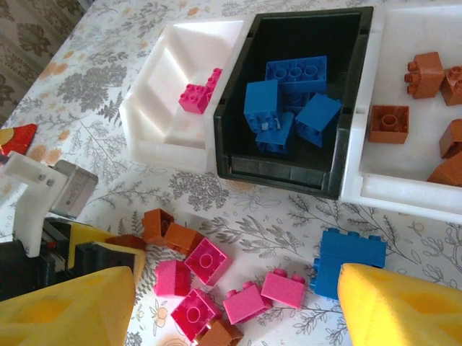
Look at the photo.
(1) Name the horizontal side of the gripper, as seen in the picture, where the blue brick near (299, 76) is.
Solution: right
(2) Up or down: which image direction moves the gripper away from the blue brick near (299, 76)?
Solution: down
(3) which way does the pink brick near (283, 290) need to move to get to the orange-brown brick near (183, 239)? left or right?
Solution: left
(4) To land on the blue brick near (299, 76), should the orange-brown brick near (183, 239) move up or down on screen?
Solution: up
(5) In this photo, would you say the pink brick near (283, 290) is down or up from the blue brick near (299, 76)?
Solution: down
